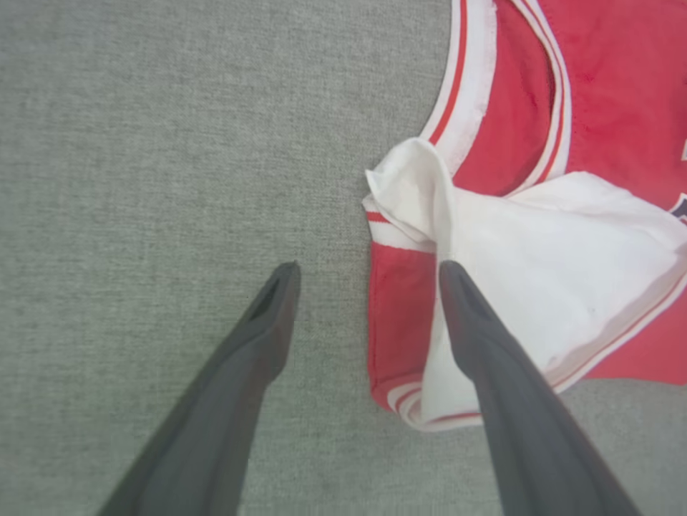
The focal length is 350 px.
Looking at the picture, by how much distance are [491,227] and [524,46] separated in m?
0.102

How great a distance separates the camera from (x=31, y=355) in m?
0.125

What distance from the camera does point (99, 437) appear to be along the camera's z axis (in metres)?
0.126

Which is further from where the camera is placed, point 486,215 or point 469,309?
point 486,215

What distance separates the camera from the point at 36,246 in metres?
0.128

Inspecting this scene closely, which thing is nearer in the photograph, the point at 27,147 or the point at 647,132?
the point at 27,147

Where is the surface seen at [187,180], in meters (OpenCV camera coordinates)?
(-0.057, -0.029, 0.136)

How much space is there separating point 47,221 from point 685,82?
304 millimetres

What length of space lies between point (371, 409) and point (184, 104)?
5.46 inches

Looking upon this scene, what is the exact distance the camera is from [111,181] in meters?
0.133

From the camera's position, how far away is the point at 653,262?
138 mm

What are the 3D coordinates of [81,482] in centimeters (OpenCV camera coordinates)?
(-8.7, 7.5, 12.4)

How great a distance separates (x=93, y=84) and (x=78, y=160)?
0.098ft

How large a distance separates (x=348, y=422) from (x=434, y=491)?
0.161 ft

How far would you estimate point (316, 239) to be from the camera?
140 mm

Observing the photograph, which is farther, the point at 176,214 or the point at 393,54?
the point at 393,54

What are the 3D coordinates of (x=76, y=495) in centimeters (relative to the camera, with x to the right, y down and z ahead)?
(-8.9, 7.9, 12.4)

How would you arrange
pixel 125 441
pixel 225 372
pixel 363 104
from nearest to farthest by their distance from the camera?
1. pixel 225 372
2. pixel 125 441
3. pixel 363 104

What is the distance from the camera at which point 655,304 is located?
138 millimetres

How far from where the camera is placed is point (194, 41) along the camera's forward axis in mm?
143

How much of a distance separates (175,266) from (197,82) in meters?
0.072

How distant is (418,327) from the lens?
13.8 cm

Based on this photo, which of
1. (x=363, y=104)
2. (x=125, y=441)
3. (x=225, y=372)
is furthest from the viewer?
(x=363, y=104)
